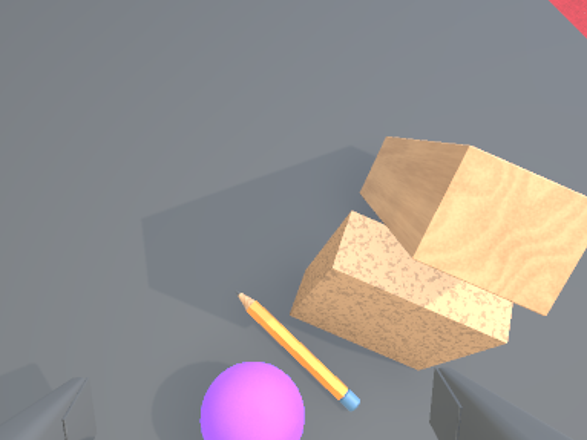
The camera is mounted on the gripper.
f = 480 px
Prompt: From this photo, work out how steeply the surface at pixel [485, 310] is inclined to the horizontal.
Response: approximately 0°

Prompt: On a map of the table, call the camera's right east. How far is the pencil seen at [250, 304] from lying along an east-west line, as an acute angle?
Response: approximately 41°

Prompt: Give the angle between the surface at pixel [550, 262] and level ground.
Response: approximately 39°

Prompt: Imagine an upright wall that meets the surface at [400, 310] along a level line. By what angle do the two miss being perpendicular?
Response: approximately 90°

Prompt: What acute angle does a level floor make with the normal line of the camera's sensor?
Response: approximately 62°

